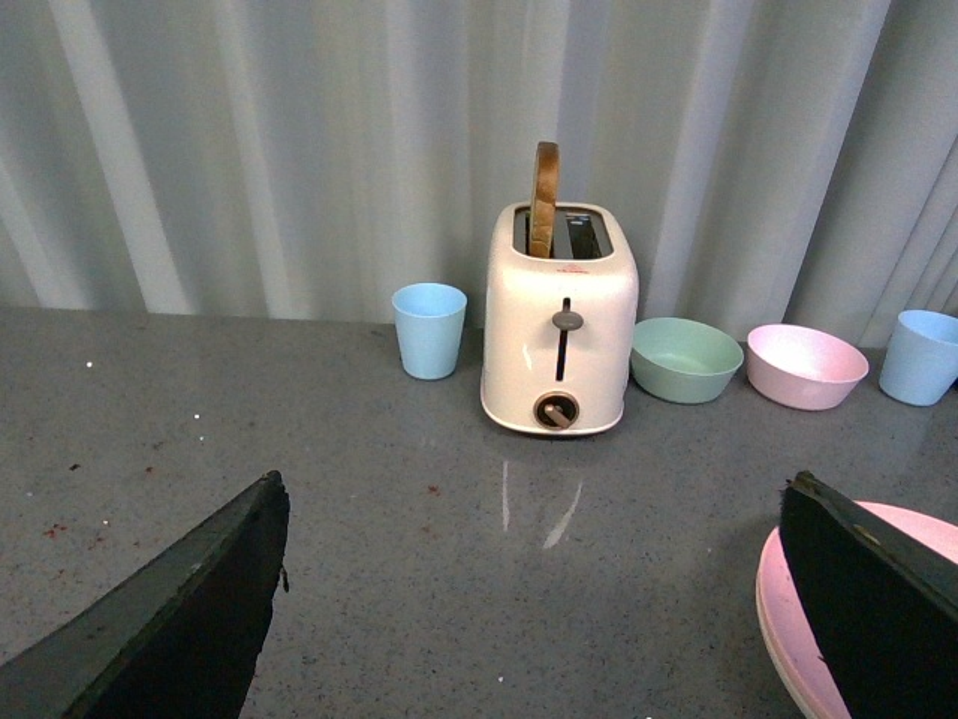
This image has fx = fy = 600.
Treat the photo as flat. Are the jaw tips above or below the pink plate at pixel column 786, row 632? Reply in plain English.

The jaw tips appear above the pink plate at pixel column 786, row 632 in the photo.

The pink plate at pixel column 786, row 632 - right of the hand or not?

yes

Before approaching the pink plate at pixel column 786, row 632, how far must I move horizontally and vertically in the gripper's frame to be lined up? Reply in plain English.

Move the gripper 18.9 centimetres to the right and 26.7 centimetres down.

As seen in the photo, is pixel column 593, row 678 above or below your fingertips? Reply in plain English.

Pixel column 593, row 678 appears below the fingertips in the photo.

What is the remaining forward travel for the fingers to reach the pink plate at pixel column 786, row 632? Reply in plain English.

It's 16.6 centimetres.

